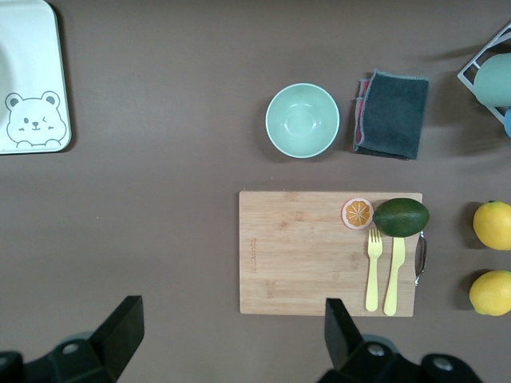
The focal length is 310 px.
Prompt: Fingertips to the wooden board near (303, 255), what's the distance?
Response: About 0.424 metres

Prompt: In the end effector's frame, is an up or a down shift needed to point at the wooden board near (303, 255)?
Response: Down

